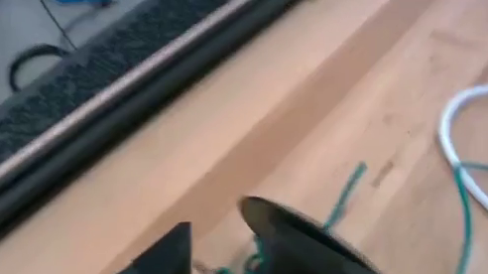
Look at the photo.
Relative to the jaws, the side-to-side position of the dark round spool at (x=261, y=213) is one centimetre right.
The camera sees the dark round spool at (x=261, y=213) at a depth of eleven centimetres.
